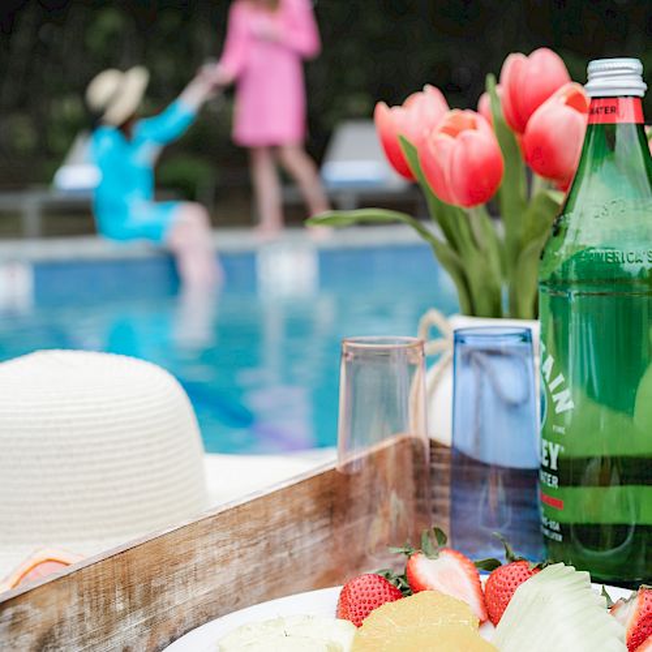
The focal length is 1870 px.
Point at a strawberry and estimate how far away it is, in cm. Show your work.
Position in the image: (444, 571)
Edge pixels: (406, 545), (485, 608)
Size in the image = sqrt((485 - 406)^2 + (608 - 545)^2) = 101 px
Actual size: about 5.4 cm
Depth = focal length * actual size / size in the image = 1870 * 5.4 / 101 = 100.0 cm
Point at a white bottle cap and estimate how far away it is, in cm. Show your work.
Position in the image: (614, 78)
Edge pixels: (587, 80), (642, 77)
Size in the image = sqrt((642 - 587)^2 + (80 - 77)^2) = 55 px
Actual size: about 3.1 cm
Depth = focal length * actual size / size in the image = 1870 * 3.1 / 55 = 105.4 cm
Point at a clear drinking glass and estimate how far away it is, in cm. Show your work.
Position in the image: (496, 442)
Edge pixels: (493, 327), (496, 554)
Size in the image = sqrt((496 - 493)^2 + (554 - 327)^2) = 227 px
Actual size: about 13.8 cm
Depth = focal length * actual size / size in the image = 1870 * 13.8 / 227 = 113.7 cm
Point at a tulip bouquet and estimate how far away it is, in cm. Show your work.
Position in the image: (487, 176)
Edge pixels: (460, 309), (520, 54)
Size in the image = sqrt((520 - 460)^2 + (309 - 54)^2) = 262 px
Actual size: about 17.6 cm
Depth = focal length * actual size / size in the image = 1870 * 17.6 / 262 = 125.6 cm
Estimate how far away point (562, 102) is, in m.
1.166
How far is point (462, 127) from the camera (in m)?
1.193
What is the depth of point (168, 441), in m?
1.253
